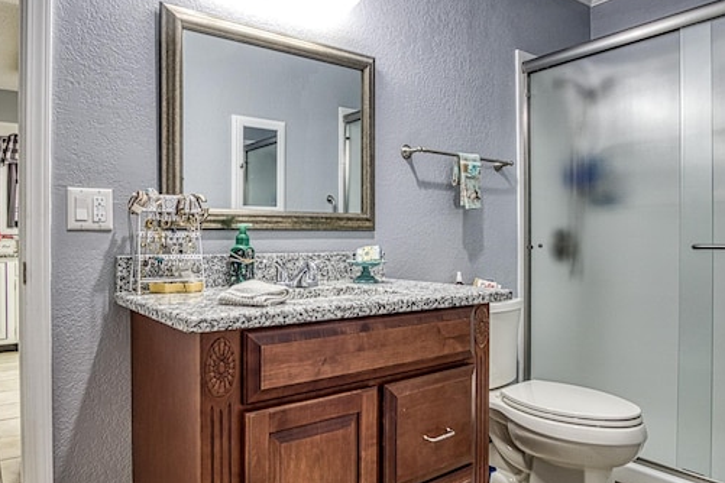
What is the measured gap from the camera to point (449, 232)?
7.43ft

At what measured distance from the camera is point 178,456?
3.50ft

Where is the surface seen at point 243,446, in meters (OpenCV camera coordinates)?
(-0.24, 0.41, 1.01)

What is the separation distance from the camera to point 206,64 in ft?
5.04

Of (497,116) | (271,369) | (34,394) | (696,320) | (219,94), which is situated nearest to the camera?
(271,369)

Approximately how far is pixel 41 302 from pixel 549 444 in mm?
1596

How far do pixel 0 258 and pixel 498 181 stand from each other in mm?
4349

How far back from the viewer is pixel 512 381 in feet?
7.25

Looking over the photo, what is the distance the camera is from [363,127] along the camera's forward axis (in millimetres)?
1921

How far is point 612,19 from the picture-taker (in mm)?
2933

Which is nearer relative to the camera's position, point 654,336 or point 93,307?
point 93,307

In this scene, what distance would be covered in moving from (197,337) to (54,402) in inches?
24.7

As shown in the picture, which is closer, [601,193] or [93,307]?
[93,307]

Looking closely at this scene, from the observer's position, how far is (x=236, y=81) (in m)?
1.61

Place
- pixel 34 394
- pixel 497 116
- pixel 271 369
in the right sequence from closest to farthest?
pixel 271 369
pixel 34 394
pixel 497 116

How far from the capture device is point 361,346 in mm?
1179

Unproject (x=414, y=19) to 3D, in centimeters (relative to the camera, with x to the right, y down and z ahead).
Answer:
(21, -91, 213)

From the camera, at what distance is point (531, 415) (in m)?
1.81

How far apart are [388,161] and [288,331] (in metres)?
1.11

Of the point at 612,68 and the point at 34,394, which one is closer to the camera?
the point at 34,394

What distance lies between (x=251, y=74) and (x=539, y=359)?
1904 mm

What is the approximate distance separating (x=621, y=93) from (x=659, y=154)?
317 millimetres

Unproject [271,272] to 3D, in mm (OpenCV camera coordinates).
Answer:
(-293, 99, 1637)
